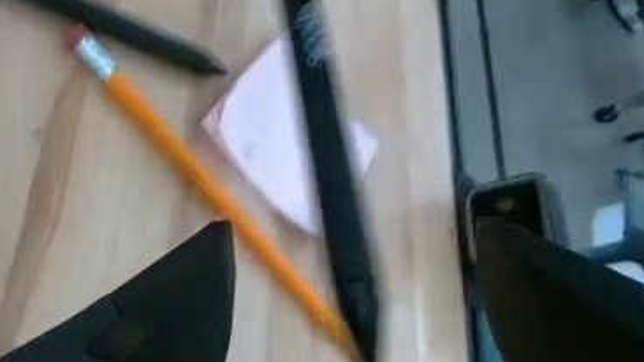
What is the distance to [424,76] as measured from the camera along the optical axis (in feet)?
1.138

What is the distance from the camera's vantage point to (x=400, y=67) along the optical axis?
329 millimetres

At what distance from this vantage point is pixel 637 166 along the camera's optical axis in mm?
3624

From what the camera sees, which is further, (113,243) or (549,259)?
(113,243)

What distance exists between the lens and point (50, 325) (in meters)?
0.158

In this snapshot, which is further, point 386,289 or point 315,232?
point 386,289

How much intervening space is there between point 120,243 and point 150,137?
0.126ft

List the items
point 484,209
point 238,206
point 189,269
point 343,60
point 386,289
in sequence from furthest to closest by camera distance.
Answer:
point 484,209, point 343,60, point 386,289, point 238,206, point 189,269

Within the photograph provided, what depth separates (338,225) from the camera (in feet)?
0.408

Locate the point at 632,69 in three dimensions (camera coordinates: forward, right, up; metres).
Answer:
(3.969, 2.149, 0.778)

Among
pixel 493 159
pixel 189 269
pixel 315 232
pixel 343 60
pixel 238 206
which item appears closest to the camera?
pixel 189 269

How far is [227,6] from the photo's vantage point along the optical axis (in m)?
0.239

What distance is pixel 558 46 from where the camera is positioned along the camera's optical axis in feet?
10.463

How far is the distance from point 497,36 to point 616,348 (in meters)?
2.738

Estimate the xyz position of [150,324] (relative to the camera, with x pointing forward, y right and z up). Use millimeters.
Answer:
(67, -20, -17)

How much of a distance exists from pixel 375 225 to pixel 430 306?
5.2 centimetres

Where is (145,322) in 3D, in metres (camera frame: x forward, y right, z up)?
(0.068, -0.021, -0.017)

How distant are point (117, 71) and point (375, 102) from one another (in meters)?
0.150

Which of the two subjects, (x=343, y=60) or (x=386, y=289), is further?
(x=343, y=60)

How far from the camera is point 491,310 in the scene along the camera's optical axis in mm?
102

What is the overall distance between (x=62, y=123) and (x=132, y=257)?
0.047 m

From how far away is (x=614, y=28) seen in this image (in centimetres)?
420.6

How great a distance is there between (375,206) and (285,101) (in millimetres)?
70
